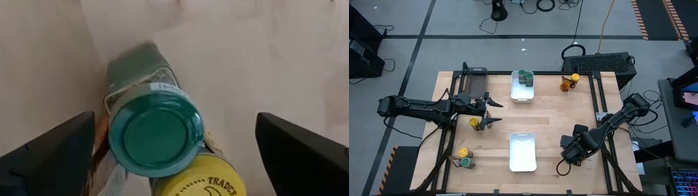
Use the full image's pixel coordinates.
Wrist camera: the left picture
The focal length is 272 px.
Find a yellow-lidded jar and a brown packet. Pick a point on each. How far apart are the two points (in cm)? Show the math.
Yellow-lidded jar: at (199, 191), depth: about 13.3 cm
Brown packet: at (100, 174), depth: about 14.7 cm
Offset across the image: about 5.1 cm
Depth offset = 14.7 - 13.3 = 1.4 cm
Distance = sqrt(offset across the image^2 + depth offset^2) = sqrt(5.1^2 + 1.4^2) = 5.3 cm
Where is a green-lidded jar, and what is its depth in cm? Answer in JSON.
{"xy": [155, 131], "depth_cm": 12.2}
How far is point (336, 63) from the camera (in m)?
0.240
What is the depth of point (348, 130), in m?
0.262
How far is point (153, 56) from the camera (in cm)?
20.4
